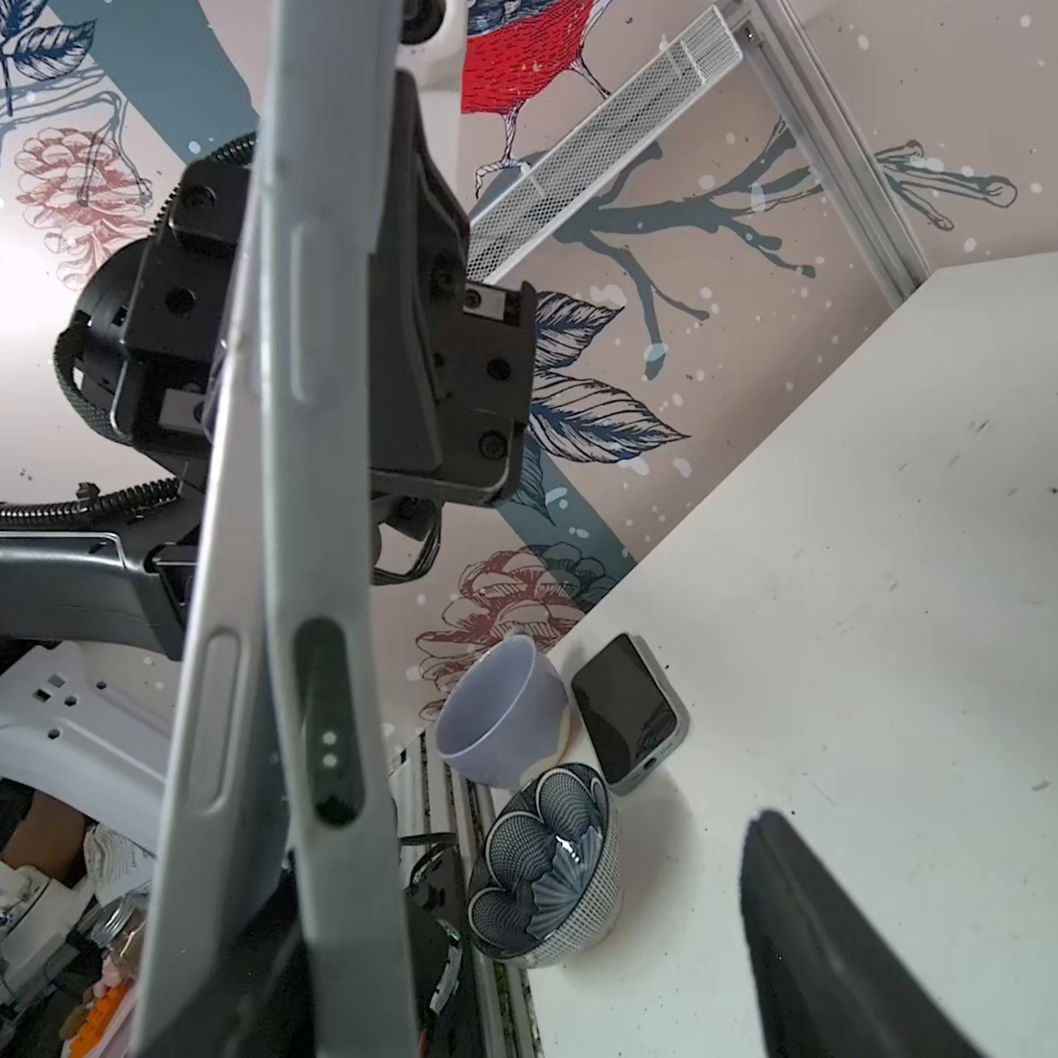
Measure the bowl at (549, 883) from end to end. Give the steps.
True span ≈ 11.0 cm
Opposite edges: (536, 777), (548, 964)
Span in the image = √((548 − 536)² + (964 − 777)²) = 187 px
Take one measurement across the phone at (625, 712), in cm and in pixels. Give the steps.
True span ≈ 7.7 cm
Opposite edges: (588, 733), (670, 687)
Span in the image = √((670 − 588)² + (733 − 687)²) = 94 px
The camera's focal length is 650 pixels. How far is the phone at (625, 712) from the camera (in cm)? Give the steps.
Distance from the camera = focal length × true span / span in the image = 650 × 7.7 / 94 = 53.2 cm
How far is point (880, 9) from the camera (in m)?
0.61
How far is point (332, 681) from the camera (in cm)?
6.1
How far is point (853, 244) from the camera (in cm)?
78.2
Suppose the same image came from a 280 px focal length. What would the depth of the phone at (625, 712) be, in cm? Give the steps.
Distance from the camera = focal length × true span / span in the image = 280 × 7.7 / 94 = 22.9 cm
